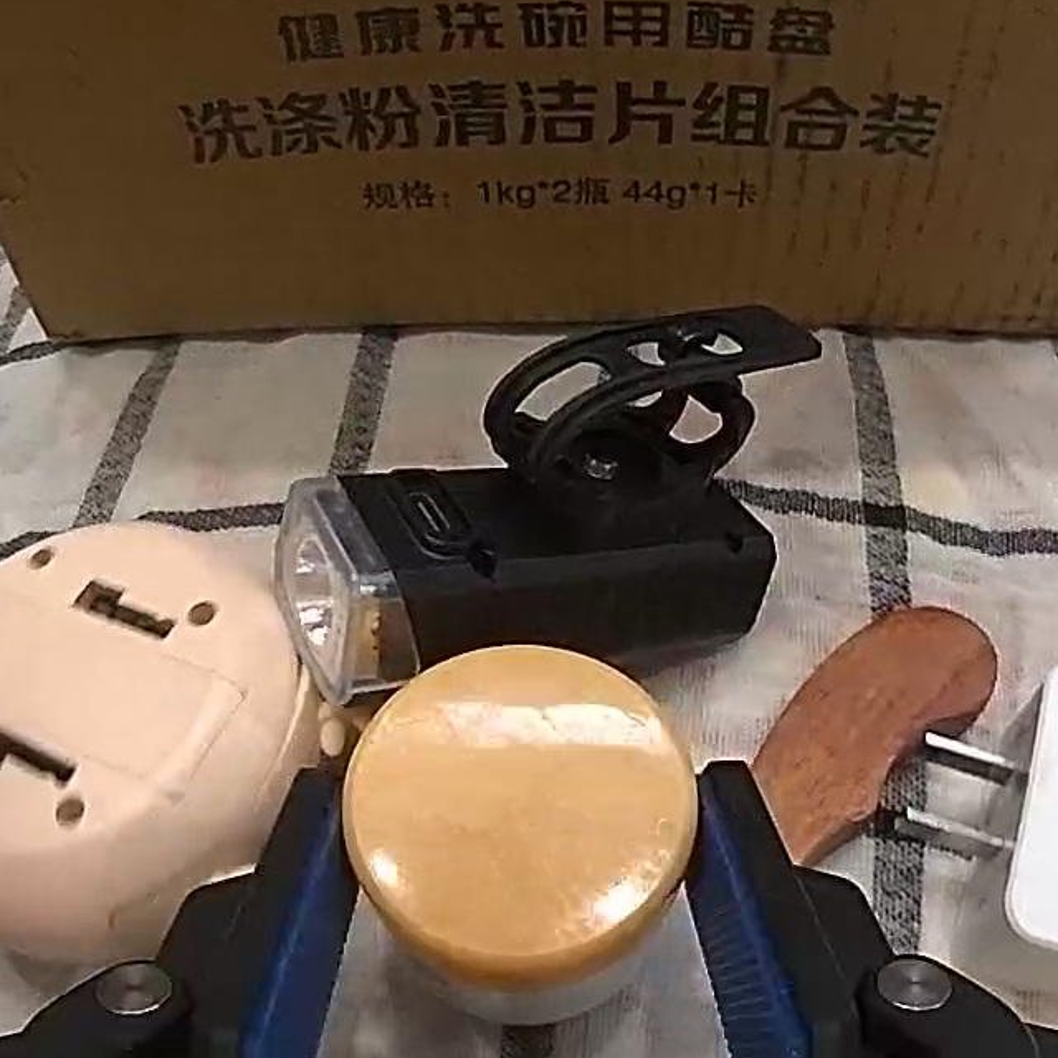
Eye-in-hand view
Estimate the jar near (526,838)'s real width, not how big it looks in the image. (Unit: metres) about 0.04 metres
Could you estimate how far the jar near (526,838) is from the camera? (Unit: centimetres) about 10 centimetres
